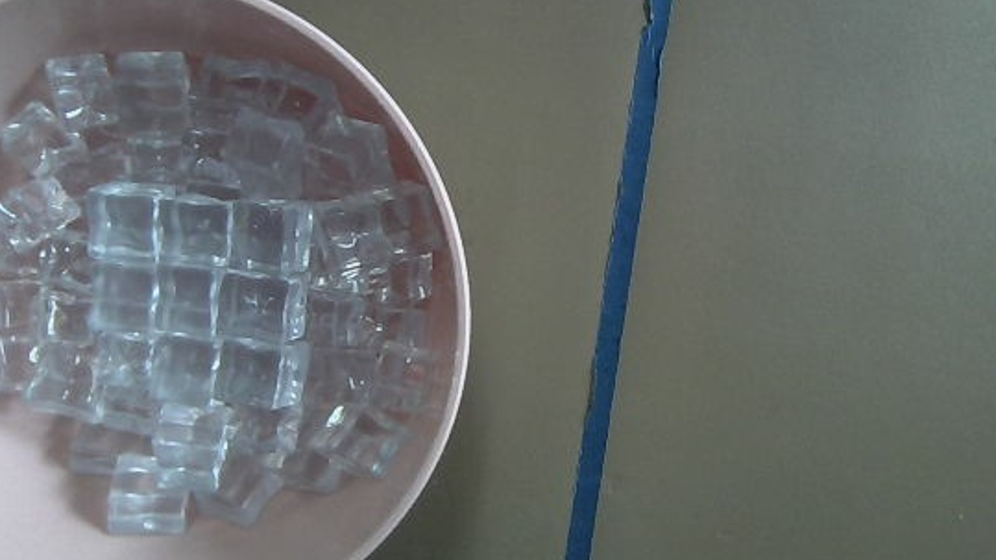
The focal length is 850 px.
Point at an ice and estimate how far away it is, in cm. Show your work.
Pixel: (146, 505)
Opposite edges: (109, 494), (187, 494)
Span in pixels = 187 - 109 = 78 px
Physical span ≈ 2.7 cm
Depth = focal length × physical span / span in pixels = 850 × 2.7 / 78 = 29.4 cm
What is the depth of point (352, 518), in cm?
28.5
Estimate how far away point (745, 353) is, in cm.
34.5
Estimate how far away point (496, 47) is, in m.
0.339
